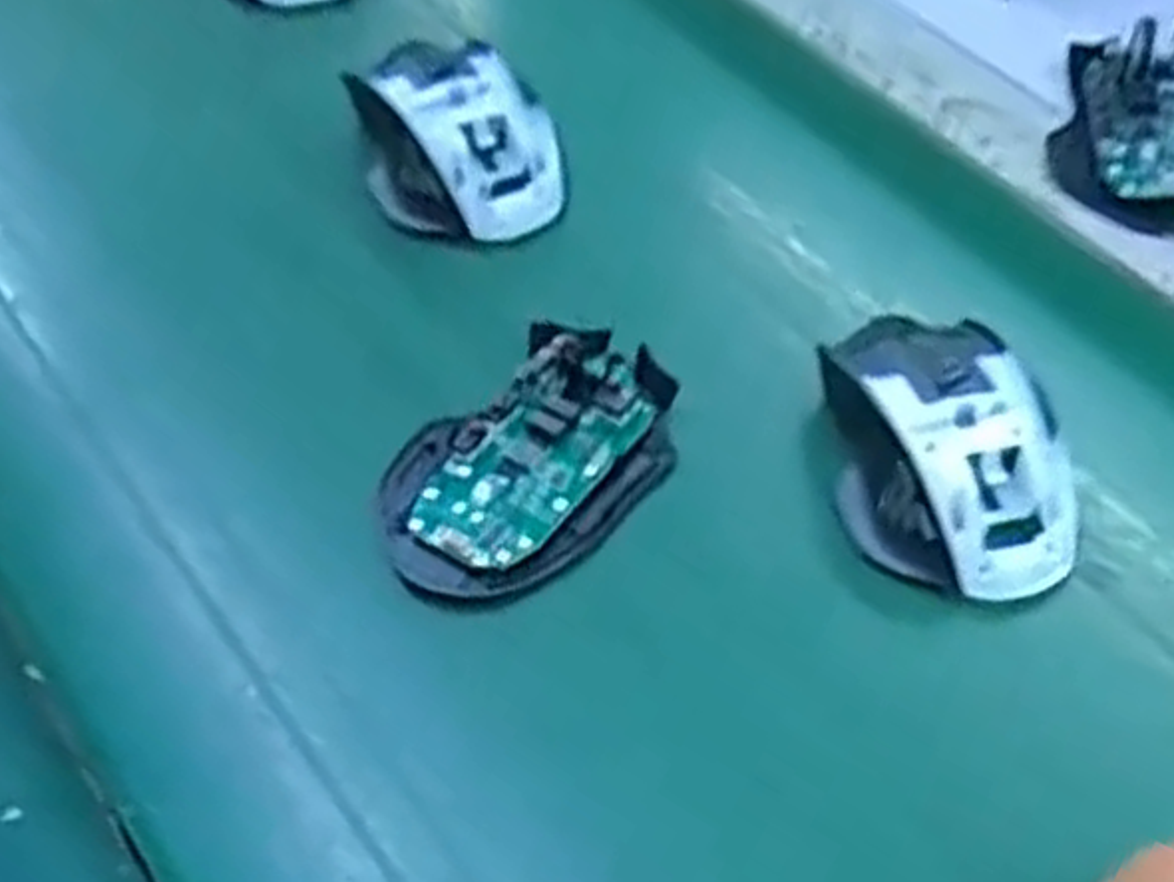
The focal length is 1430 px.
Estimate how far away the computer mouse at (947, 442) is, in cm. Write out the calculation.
Edge pixels: (966, 317), (966, 600)
Actual span ≈ 9.2 cm
Span in the image = 600 - 317 = 283 px
Distance from the camera = focal length · actual span / span in the image = 1430 · 9.2 / 283 = 46.5 cm
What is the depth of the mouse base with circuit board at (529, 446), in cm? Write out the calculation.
Edge pixels: (403, 585), (652, 357)
Actual span ≈ 11.1 cm
Span in the image = √((652 - 403)² + (585 - 357)²) = 338 px
Distance from the camera = focal length · actual span / span in the image = 1430 · 11.1 / 338 = 47.0 cm
